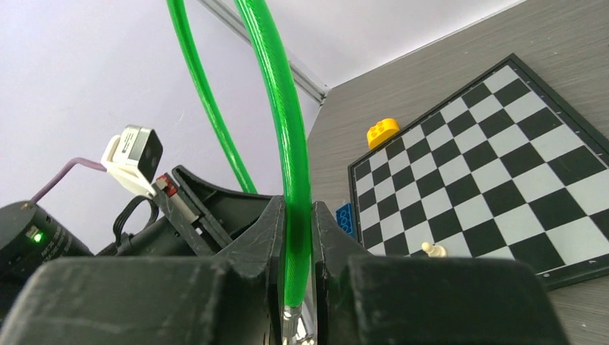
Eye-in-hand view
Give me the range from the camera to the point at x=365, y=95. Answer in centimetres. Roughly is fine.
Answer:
Depth: 74 cm.
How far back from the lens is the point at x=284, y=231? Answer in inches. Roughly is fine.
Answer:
It's 5 in away.
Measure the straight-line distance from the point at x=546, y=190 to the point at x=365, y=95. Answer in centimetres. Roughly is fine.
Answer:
49 cm
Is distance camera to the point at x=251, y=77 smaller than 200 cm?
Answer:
Yep.
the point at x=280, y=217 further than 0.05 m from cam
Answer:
Yep.
